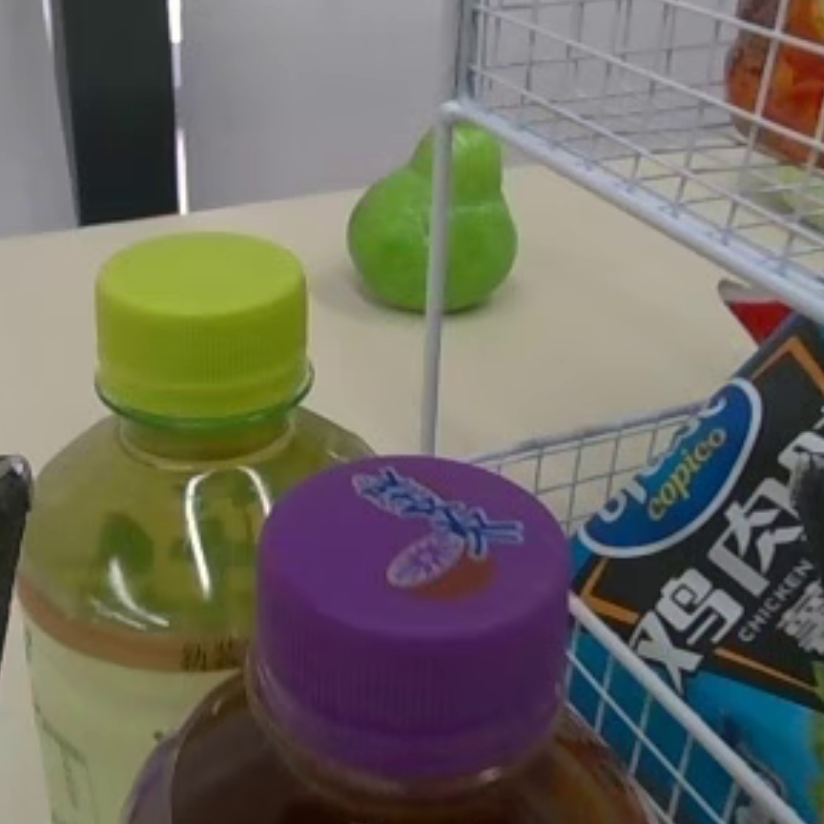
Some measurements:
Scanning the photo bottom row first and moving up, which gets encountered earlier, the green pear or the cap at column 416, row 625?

the cap

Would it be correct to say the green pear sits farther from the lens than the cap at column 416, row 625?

yes

